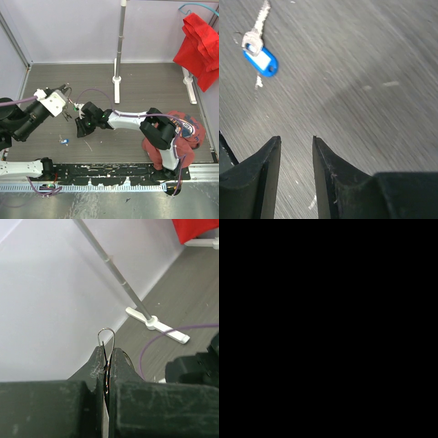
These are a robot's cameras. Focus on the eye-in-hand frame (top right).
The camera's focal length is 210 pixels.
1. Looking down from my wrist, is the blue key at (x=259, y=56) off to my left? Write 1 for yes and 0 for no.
1
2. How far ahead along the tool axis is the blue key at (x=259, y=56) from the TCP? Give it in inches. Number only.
3.8
